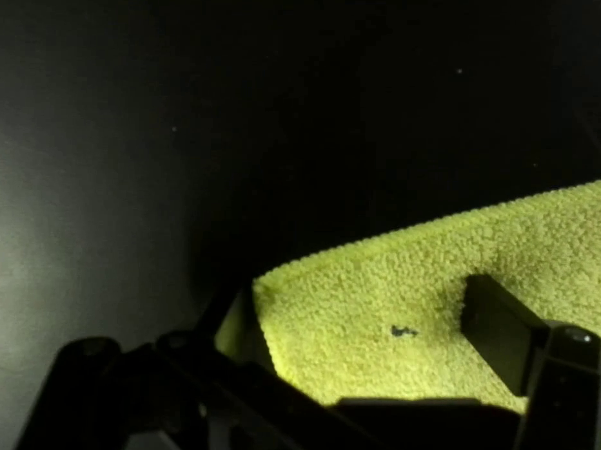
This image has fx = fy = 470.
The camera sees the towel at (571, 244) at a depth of 16.7 cm.
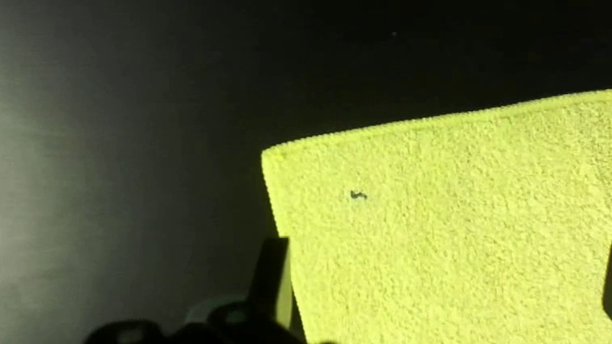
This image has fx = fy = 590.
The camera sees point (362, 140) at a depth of 30.2 cm.
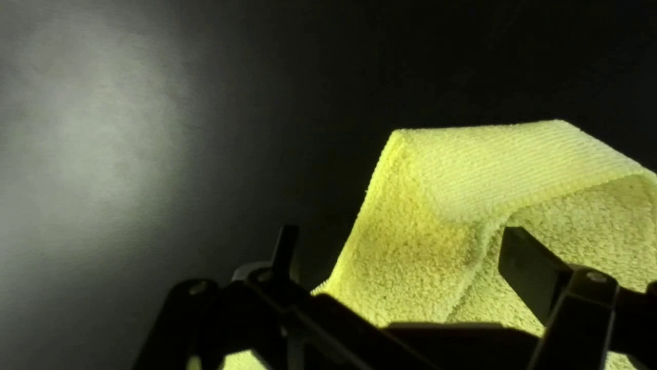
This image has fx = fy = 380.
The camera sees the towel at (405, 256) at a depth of 17.5 cm.
